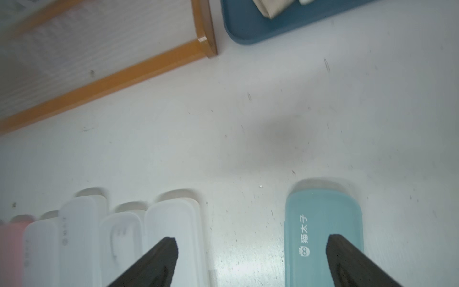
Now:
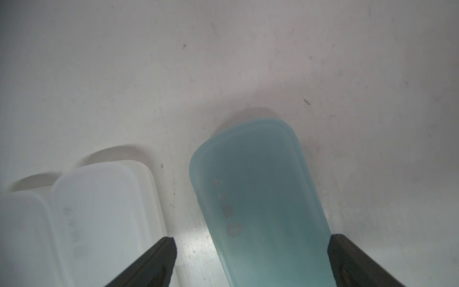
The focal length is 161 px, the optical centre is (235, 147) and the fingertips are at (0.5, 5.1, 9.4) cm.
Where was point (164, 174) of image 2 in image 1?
[207, 208]
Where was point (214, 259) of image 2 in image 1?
[234, 268]
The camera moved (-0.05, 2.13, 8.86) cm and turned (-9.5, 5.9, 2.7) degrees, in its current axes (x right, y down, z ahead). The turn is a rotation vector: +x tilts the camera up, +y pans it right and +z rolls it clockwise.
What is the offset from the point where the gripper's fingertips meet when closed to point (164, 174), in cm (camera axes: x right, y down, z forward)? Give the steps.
In image 1: (207, 208)
Lens distortion: small
With the camera's turn undone = (207, 208) rotated by (9.5, -5.9, -2.7) degrees = (194, 182)
Disparity in x = 194 - 164 = 30 px
Pixels from centre = 194 - 235 = -41 px
Depth = (focal length × move right - pixels from centre × move ahead) / disparity = (161 × (-0.05) - (-41) × 8.86) / 30 = (-8.05 - (-363.26)) / 30 = 355.21 / 30 = 11.8 cm
Right of the camera ≈ -5.3 cm
Down from the camera ≈ 1.8 cm
Offset = (right, down, depth) - fingertips = (-5.3, 1.8, 11.8) - (0.5, 5.1, 9.4) = (-5.8, -3.3, 2.4) cm
Is that point where the fingertips would close? no
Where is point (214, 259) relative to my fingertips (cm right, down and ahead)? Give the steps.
In image 1: (234, 268)
Lens distortion: small, but non-square pixels can throw off triangulation
Depth ≈ 12.5 cm
Right of the camera ≈ -1.7 cm
Down from the camera ≈ 8.1 cm
Offset = (right, down, depth) - fingertips = (-1.7, 8.1, 12.5) - (0.5, 5.1, 9.4) = (-2.2, 3.0, 3.1) cm
Is that point where the fingertips would close? no
